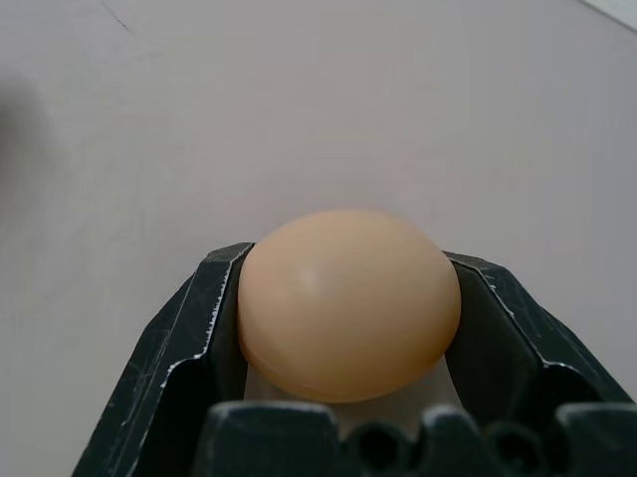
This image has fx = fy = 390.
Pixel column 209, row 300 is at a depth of 6.8 cm.
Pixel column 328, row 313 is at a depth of 6.9 cm.
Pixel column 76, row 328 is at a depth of 9.0 cm.
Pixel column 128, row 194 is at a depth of 11.0 cm.
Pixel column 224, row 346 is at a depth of 6.4 cm.
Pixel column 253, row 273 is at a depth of 7.6 cm.
